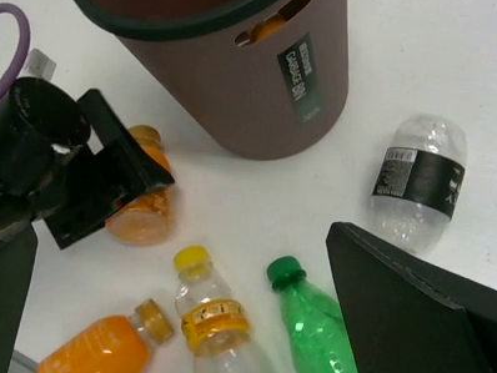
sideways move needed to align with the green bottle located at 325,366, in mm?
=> right: 104
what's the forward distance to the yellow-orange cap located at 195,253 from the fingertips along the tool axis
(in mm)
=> 150
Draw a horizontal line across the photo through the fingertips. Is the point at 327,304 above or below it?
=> Below.
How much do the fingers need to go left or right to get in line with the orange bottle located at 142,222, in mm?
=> left: 36
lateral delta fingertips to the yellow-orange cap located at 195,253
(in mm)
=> right: 12
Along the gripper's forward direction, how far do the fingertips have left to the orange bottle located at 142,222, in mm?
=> 174
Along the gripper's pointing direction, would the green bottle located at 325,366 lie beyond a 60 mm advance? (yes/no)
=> No.
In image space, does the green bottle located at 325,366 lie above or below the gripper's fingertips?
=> Below.
